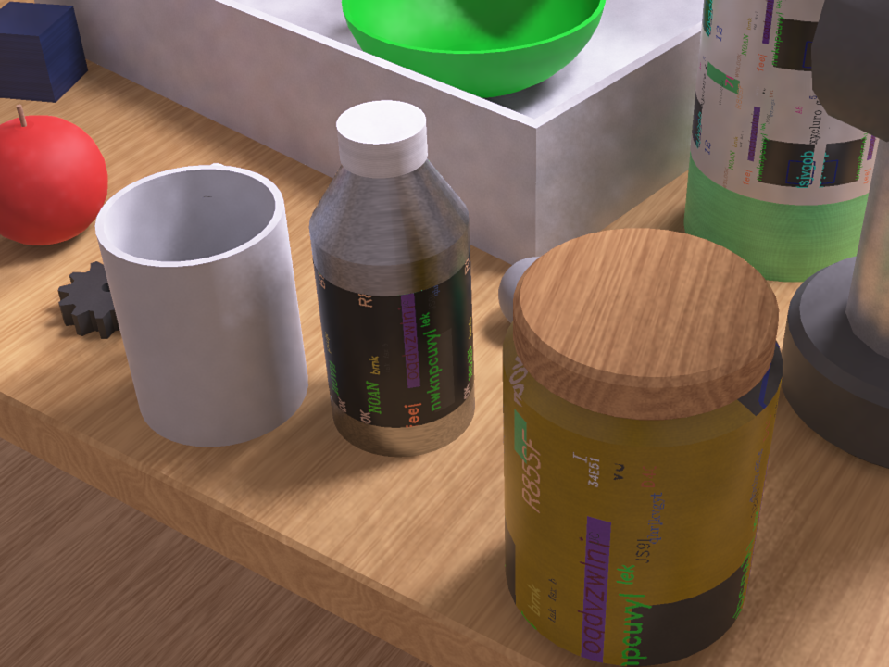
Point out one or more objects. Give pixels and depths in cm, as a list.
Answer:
- cube (39, 51): 70.2 cm
- jar (636, 441): 33.6 cm

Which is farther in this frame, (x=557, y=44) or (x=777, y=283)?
(x=557, y=44)

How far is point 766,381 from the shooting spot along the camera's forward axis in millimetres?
350

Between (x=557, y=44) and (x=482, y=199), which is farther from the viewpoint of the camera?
(x=557, y=44)

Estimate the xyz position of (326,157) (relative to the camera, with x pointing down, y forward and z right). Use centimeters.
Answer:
(-8.9, 63.8, -6.0)

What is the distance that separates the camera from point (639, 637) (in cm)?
38.4

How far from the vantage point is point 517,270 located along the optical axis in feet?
1.709

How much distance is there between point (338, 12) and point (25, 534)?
1.084 meters

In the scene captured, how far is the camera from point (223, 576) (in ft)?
5.183

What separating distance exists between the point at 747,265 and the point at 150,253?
0.244 meters

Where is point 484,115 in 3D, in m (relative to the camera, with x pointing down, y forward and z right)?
(-0.093, 0.541, 0.017)

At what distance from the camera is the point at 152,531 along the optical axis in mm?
1646

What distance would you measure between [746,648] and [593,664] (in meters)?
0.050

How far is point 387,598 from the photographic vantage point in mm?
429

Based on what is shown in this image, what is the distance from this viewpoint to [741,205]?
544mm

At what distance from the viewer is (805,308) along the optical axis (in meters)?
0.484

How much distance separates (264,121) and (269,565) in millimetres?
280

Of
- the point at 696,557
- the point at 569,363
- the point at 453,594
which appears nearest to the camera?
the point at 569,363
